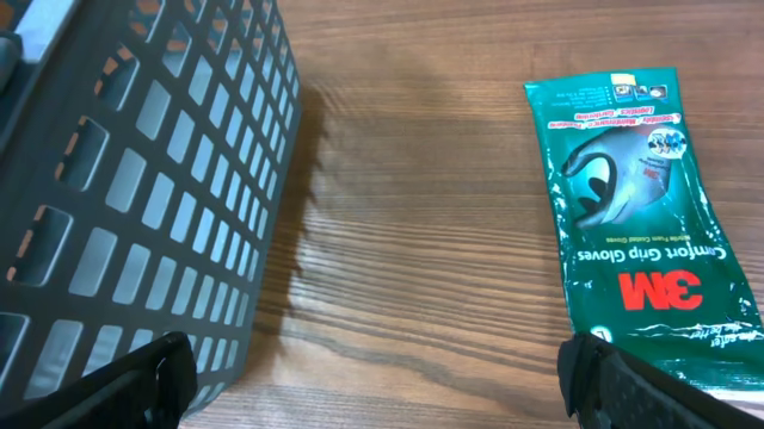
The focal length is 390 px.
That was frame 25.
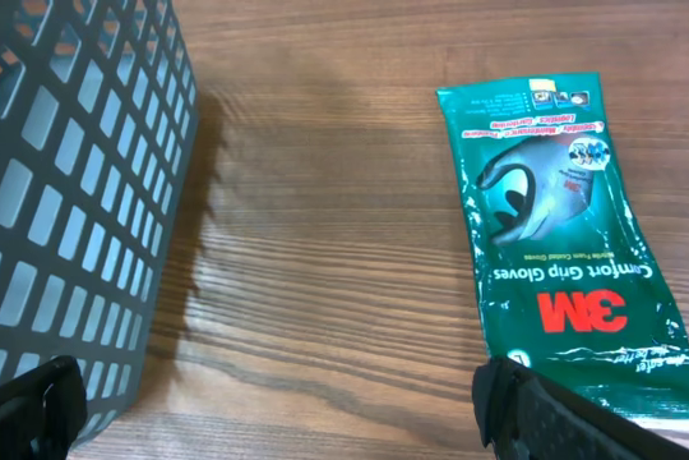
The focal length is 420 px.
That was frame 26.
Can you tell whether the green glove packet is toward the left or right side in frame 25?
right
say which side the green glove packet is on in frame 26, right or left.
right
